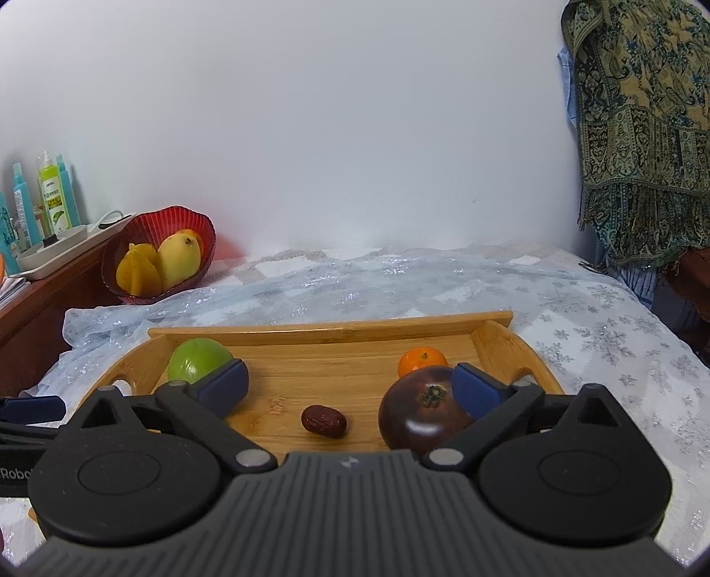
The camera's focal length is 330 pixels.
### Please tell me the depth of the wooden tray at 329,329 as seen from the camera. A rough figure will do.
12 inches.

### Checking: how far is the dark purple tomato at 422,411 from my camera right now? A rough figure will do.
7 inches.

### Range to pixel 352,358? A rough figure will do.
11 inches.

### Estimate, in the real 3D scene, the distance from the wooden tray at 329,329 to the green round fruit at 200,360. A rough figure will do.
5 inches.

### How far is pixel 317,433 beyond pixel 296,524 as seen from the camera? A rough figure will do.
7 inches.

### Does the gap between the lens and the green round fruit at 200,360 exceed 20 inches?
No.

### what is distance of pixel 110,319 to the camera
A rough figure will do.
15 inches.

